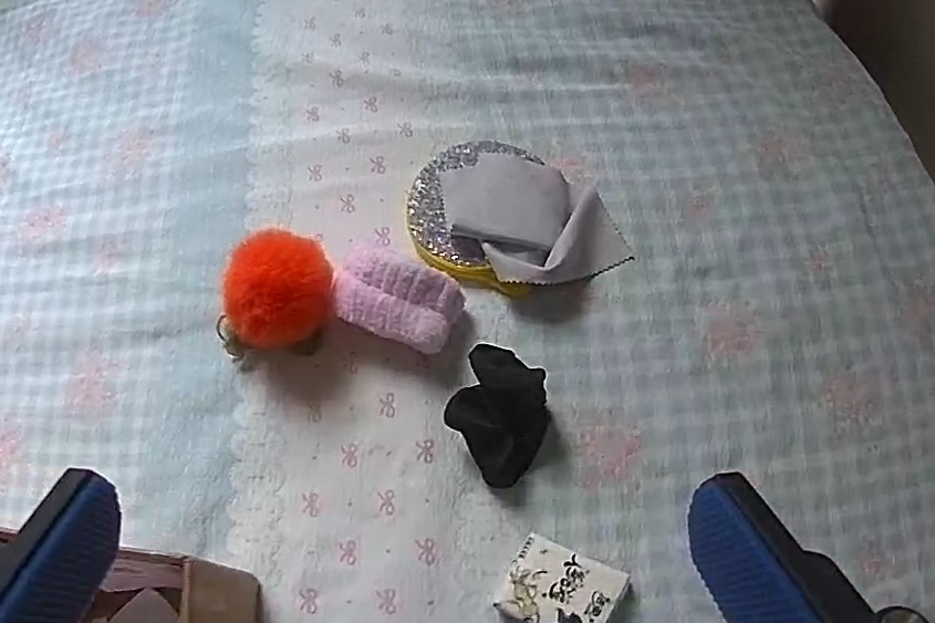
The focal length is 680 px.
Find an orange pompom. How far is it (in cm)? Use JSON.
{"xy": [279, 291], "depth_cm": 40.8}
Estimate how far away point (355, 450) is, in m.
0.415
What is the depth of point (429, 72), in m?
0.541
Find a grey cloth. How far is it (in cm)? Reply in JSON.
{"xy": [515, 214], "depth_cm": 44.5}
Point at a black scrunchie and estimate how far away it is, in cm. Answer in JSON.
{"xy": [500, 413], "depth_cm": 37.7}
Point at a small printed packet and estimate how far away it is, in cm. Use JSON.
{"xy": [561, 595], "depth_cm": 33.4}
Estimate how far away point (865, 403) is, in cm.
36.0
